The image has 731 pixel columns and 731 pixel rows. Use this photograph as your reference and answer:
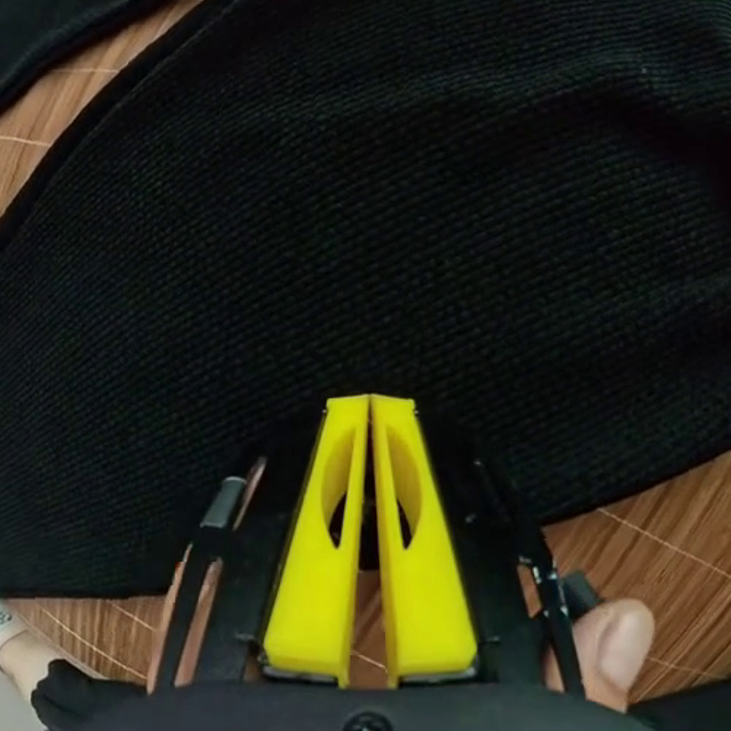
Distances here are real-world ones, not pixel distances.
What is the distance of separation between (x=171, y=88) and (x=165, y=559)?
0.39 meters

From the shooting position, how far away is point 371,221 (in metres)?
0.26

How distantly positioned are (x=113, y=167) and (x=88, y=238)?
0.208ft

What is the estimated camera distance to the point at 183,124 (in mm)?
275

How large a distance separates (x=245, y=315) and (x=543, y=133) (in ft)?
0.76

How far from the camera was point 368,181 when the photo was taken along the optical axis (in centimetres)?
25.4

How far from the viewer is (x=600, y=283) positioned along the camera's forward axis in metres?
0.24

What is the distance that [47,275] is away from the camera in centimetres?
30.8

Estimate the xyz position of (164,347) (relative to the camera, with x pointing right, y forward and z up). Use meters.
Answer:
(-0.152, 0.290, 0.016)

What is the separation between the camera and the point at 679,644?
26.2 centimetres

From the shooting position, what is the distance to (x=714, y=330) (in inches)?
8.86

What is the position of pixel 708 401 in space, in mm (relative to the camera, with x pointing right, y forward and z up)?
(239, 227, -19)

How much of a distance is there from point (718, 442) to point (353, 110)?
34.1cm

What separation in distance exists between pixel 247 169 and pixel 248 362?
5.34 inches

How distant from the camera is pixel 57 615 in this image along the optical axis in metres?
0.35

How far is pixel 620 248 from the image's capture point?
233 millimetres

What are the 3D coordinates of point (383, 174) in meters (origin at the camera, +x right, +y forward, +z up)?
(0.011, 0.251, 0.123)

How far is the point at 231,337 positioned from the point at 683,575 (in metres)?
0.41
